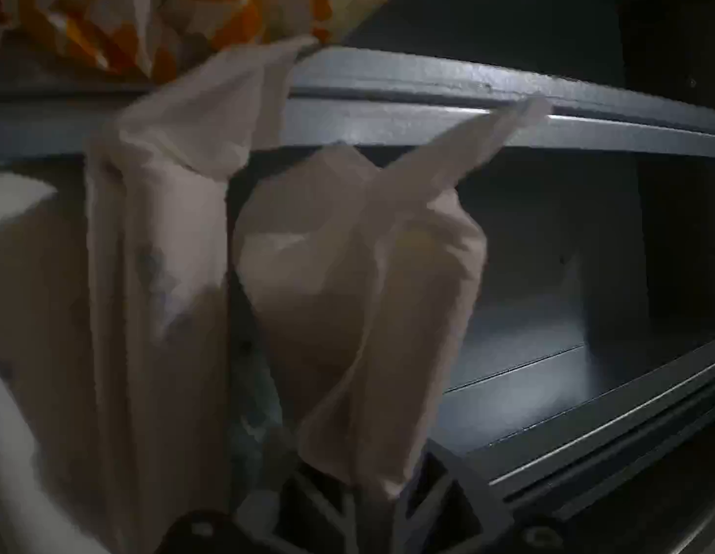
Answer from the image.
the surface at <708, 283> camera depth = 30.4 centimetres.
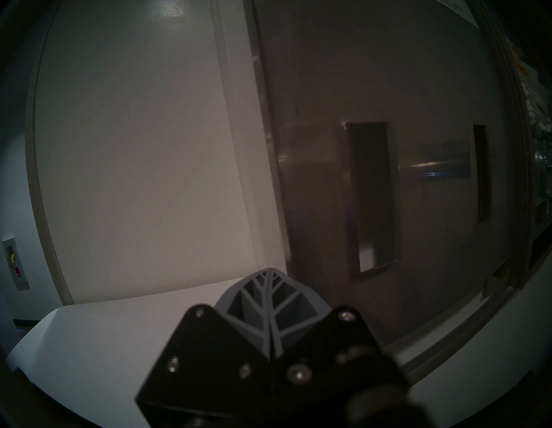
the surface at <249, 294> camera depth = 9.7 centimetres.
